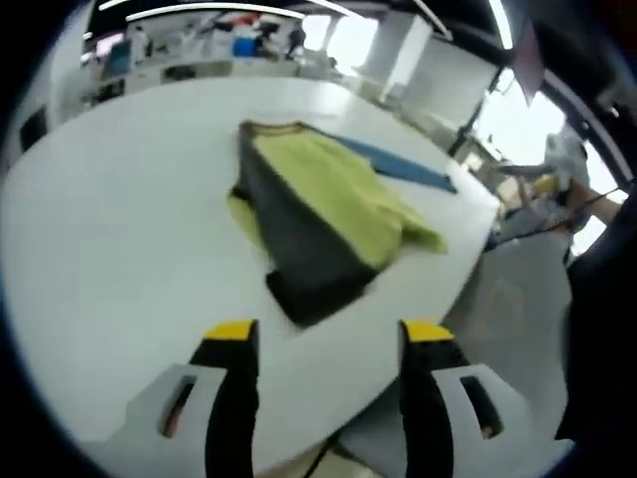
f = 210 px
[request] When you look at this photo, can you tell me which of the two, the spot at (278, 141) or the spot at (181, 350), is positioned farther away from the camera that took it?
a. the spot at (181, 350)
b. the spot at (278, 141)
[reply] b
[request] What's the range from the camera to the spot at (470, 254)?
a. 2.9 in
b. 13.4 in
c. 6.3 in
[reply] b
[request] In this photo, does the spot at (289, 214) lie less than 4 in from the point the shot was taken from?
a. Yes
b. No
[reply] b
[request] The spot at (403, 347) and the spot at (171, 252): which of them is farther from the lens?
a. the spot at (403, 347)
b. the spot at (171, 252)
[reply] b
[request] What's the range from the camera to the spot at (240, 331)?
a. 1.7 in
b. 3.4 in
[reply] b
